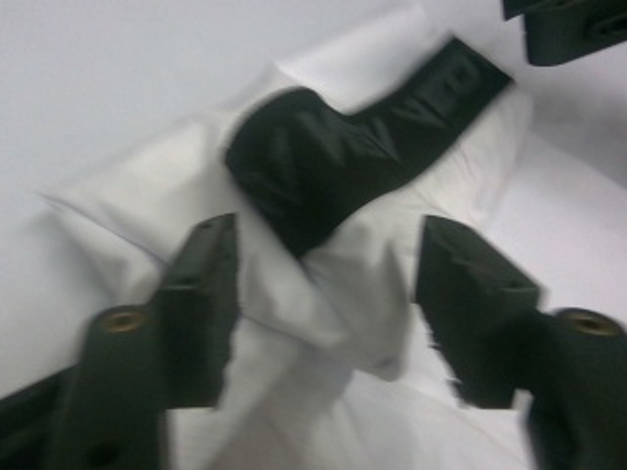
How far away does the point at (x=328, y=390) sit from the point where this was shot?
13.2 cm
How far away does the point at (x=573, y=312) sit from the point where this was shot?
7.3 cm
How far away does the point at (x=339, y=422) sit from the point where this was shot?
12.9 cm
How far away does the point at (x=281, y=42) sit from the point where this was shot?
22.0 cm
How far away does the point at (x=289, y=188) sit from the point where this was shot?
10.6 cm
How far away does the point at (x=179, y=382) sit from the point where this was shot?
7.3 cm
